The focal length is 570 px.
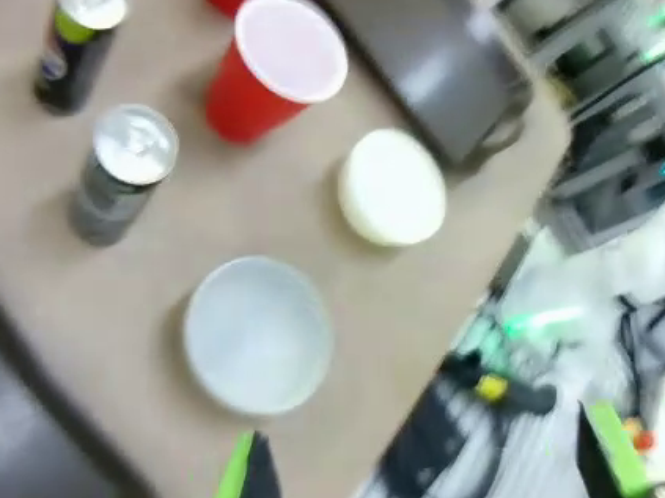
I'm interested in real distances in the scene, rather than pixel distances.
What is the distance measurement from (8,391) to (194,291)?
16.9 cm

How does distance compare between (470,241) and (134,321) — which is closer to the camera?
(134,321)

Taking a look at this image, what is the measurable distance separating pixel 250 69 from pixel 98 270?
0.183 m

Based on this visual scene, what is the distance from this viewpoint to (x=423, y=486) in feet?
2.139

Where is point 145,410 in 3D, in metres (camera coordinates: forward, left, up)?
(0.390, 0.137, -0.118)

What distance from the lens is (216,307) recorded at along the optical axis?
0.418 m

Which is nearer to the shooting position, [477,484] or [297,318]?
[297,318]

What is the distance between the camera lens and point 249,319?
1.402ft

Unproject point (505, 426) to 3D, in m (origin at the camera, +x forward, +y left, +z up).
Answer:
(0.757, -0.240, -0.255)

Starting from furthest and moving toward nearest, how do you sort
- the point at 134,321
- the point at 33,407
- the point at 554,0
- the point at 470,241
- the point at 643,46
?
1. the point at 554,0
2. the point at 643,46
3. the point at 470,241
4. the point at 134,321
5. the point at 33,407

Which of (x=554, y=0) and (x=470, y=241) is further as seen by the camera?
(x=554, y=0)

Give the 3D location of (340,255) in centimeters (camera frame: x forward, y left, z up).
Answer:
(53.3, -0.7, -0.6)

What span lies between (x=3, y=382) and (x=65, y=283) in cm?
8.6

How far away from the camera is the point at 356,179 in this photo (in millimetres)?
498

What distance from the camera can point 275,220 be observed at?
19.91 inches

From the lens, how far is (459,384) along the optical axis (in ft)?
2.402

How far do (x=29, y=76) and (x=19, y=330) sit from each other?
19.9cm

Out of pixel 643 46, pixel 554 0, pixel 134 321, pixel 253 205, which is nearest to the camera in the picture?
pixel 134 321

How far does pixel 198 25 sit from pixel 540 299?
0.626 meters

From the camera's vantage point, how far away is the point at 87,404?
36.0cm

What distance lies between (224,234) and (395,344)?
0.191m

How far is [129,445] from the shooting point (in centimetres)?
37.0

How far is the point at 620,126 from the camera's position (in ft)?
6.788
